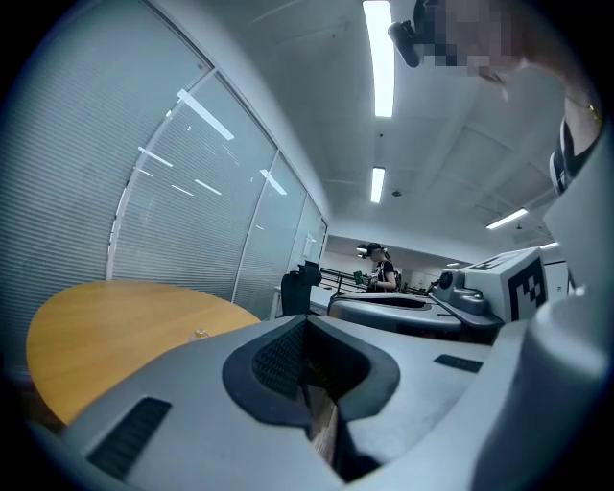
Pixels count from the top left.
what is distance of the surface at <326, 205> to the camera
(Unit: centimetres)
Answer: 359.0 cm
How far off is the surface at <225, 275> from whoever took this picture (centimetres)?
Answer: 126.4 cm
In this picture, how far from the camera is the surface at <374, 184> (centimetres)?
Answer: 245.5 cm
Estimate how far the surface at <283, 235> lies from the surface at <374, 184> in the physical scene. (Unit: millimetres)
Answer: 1931 mm
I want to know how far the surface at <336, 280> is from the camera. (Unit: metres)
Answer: 4.278 m
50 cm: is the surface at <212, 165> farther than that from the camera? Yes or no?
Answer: Yes
